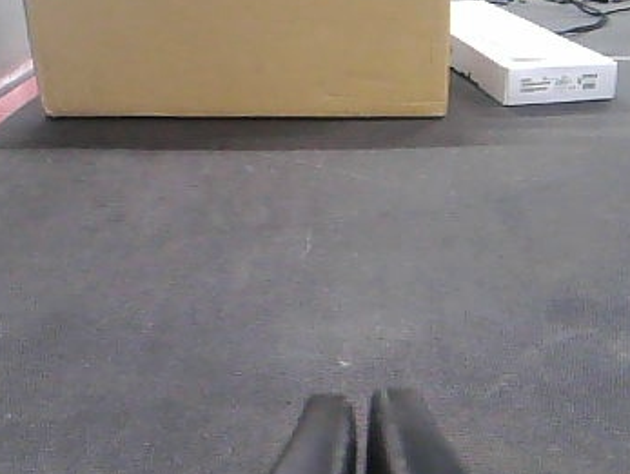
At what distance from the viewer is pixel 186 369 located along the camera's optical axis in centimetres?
49.7

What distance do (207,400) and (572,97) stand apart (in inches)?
28.59

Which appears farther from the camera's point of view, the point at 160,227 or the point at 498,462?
the point at 160,227

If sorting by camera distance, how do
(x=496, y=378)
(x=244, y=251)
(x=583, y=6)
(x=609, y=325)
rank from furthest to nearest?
(x=583, y=6) → (x=244, y=251) → (x=609, y=325) → (x=496, y=378)

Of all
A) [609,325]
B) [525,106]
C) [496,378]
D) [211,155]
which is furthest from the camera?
[525,106]

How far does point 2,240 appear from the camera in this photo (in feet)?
2.25

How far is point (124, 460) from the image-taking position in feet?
1.39

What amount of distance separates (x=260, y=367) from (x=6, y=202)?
366mm

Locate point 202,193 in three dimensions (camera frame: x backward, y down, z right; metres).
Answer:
(-0.776, -0.038, -0.096)

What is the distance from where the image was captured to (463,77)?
3.866ft

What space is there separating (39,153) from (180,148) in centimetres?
13.5

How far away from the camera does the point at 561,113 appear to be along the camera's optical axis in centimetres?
100.0

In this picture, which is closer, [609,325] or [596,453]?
[596,453]

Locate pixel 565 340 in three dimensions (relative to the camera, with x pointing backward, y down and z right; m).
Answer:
(-0.514, 0.060, 0.145)

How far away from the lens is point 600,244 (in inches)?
25.39

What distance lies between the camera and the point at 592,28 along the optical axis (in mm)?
1548

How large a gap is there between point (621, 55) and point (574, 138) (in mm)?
478

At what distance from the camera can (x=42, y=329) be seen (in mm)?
547

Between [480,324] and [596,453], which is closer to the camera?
[596,453]

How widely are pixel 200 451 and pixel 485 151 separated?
1.748 feet

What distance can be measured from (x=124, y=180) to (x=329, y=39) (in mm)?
289

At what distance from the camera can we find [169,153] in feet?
2.93

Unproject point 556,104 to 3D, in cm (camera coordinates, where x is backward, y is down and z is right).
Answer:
(-104.6, -15.7, 28.4)
